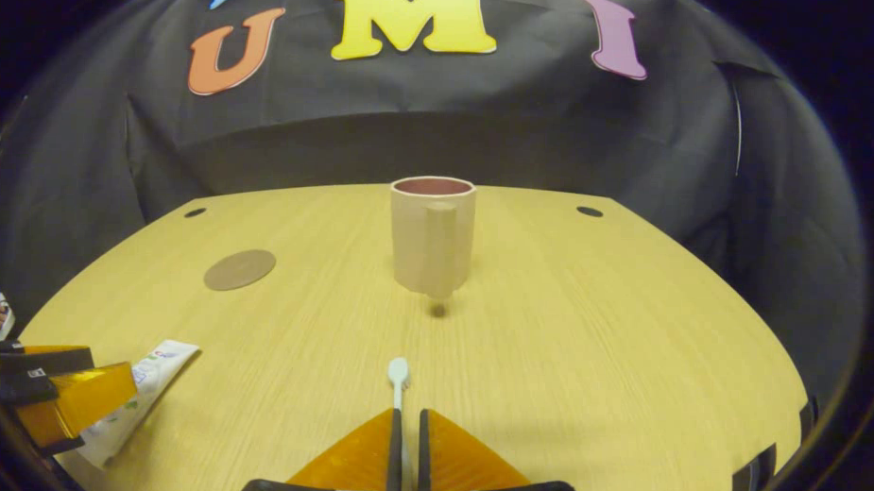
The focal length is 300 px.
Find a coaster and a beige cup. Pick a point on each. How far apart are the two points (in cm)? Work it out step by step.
Coaster: pixel (243, 268), depth ≈ 32.9 cm
Beige cup: pixel (432, 199), depth ≈ 21.8 cm
Difference in the image plane ≈ 22.8 cm
Depth difference = 32.9 - 21.8 = 11.1 cm
Straight-line distance = √(difference in the image plane² + depth difference²) = √(22.8² + 11.1²) = 25.4 cm
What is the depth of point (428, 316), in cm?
24.9
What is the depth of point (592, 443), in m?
0.137
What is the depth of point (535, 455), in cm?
13.8
